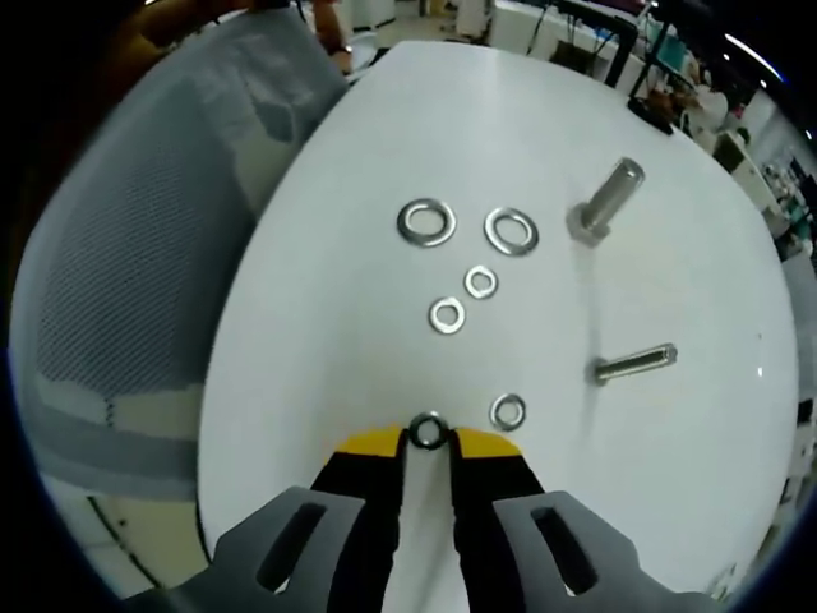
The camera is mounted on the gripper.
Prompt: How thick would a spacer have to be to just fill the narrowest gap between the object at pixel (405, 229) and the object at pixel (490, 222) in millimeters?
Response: 17 mm

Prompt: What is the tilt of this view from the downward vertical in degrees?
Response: 20°

